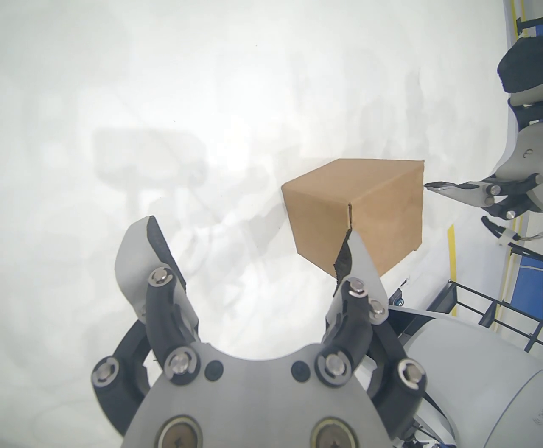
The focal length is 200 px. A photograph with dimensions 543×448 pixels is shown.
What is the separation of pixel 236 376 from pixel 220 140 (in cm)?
14.8

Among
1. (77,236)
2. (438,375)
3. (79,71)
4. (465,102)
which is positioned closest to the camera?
(79,71)

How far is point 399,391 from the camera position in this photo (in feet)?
0.194

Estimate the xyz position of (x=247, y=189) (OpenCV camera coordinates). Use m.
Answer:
(-0.010, -0.033, 0.175)

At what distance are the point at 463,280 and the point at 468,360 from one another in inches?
101.44

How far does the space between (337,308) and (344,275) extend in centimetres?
2.1

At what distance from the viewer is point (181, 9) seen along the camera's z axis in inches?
4.67

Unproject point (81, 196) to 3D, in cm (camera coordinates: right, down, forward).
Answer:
(-11.5, -2.0, 12.6)

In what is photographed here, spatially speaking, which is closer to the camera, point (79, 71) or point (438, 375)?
point (79, 71)

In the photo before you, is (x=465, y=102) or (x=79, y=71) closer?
(x=79, y=71)

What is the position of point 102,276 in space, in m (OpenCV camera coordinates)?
(-0.115, 0.036, 0.144)

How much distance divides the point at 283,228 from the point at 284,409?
6.42 inches

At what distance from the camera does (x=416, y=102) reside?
23.9cm

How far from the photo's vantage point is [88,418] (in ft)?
0.553

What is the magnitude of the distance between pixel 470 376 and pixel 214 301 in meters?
0.476

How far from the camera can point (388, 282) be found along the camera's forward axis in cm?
33.5

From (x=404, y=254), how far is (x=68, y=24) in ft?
0.929

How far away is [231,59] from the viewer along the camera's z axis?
0.460 feet

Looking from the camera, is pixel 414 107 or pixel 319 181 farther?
pixel 414 107

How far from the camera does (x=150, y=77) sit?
0.123 metres

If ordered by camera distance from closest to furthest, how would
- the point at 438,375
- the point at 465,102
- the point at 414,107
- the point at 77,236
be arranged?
the point at 77,236 < the point at 414,107 < the point at 465,102 < the point at 438,375

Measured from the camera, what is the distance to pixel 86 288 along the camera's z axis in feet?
0.463

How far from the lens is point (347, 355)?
2.38 inches
